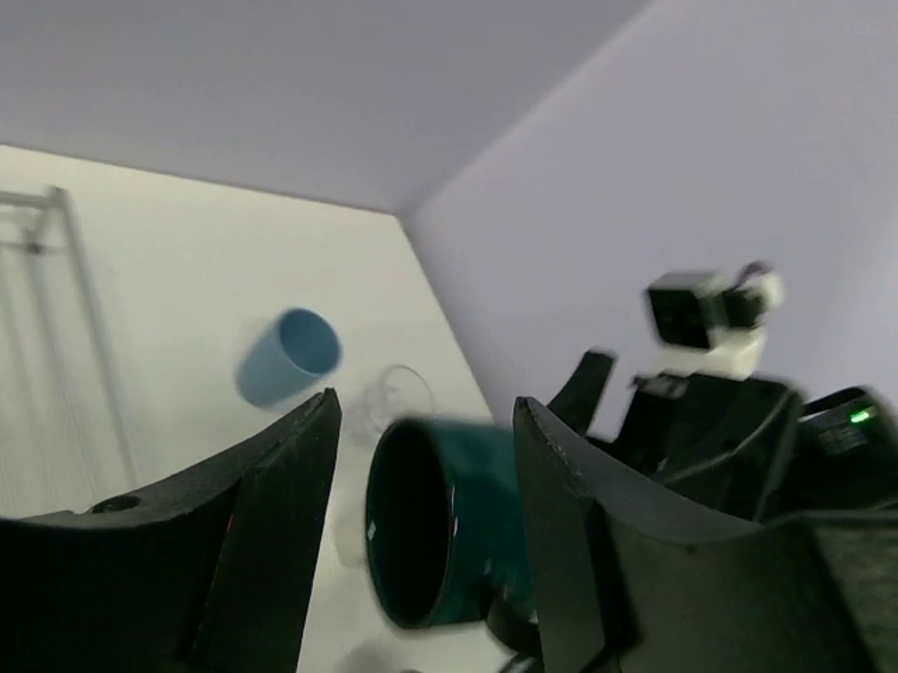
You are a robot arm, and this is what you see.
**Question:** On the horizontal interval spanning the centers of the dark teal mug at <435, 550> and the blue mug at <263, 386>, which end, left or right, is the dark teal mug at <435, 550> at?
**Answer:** right

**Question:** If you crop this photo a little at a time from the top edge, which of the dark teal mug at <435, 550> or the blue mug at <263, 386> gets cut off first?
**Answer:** the blue mug

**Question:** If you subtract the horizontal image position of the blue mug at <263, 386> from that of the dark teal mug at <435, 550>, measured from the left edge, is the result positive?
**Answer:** yes

